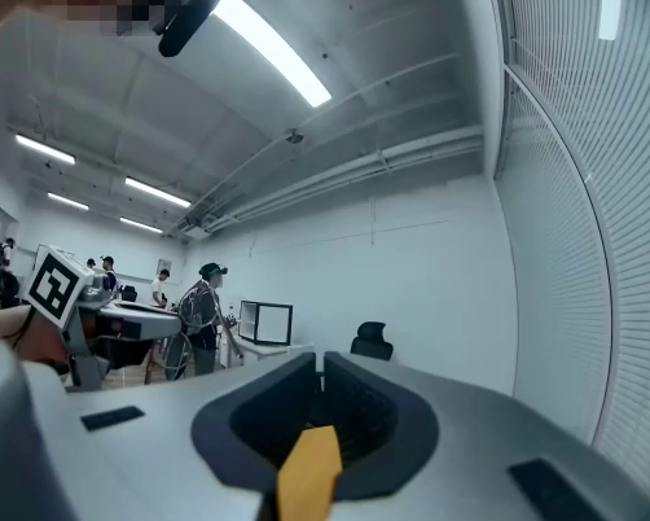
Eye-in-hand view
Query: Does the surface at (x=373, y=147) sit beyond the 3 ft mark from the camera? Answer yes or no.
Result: Yes
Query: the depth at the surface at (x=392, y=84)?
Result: Somewhere near 5.6 ft.
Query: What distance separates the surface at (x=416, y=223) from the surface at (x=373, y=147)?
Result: Approximately 3.6 ft.
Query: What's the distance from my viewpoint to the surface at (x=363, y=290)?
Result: The depth is 7.2 ft.
